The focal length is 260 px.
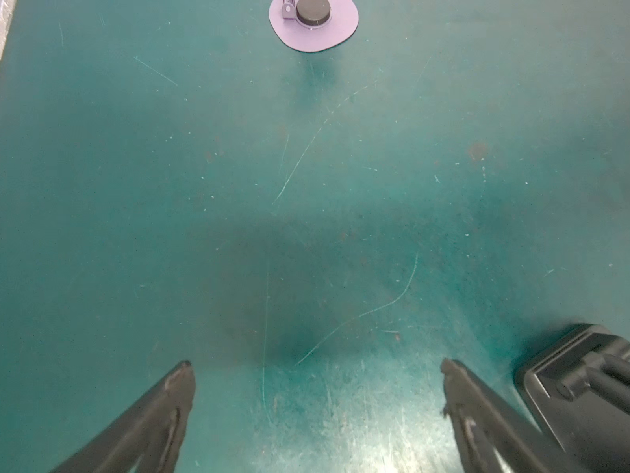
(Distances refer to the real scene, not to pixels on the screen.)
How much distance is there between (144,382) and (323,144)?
19.8 centimetres

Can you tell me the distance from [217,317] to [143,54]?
235 millimetres

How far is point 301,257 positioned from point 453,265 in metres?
0.107

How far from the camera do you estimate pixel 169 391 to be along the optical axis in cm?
8.2

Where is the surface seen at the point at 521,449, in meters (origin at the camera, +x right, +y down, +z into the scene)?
(0.047, 0.046, 0.061)

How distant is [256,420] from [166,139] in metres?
0.205

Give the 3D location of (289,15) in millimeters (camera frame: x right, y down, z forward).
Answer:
(-24, -198, 249)

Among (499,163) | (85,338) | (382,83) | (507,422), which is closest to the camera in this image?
(507,422)

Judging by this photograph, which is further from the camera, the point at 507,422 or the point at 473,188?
the point at 473,188

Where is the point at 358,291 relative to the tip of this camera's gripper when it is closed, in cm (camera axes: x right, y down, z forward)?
(2.9, -1.4, 8.7)

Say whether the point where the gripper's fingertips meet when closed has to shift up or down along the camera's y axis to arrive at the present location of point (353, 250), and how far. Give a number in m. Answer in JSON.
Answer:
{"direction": "up", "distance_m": 0.039}

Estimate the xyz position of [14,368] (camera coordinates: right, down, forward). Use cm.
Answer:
(-19.2, 7.9, 17.4)

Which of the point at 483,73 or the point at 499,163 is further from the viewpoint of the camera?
the point at 483,73

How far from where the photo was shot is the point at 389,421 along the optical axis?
162 millimetres

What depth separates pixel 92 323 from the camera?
0.180 meters

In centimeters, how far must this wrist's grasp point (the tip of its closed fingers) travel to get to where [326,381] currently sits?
8.2

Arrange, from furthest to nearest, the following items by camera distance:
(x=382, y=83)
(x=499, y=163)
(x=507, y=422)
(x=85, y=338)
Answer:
(x=382, y=83)
(x=499, y=163)
(x=85, y=338)
(x=507, y=422)

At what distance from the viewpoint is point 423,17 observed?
0.816ft

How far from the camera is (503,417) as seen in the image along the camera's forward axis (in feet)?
0.222

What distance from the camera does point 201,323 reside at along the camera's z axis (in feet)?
0.588

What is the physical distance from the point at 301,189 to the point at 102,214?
0.493ft

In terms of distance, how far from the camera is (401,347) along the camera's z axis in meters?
0.173

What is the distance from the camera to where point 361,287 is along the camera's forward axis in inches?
7.21

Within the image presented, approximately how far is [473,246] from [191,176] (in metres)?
0.218

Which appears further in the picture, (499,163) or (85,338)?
(499,163)

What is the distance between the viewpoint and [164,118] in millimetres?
223

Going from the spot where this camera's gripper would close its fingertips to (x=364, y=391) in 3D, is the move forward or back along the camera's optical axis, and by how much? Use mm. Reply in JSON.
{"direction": "forward", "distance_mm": 71}
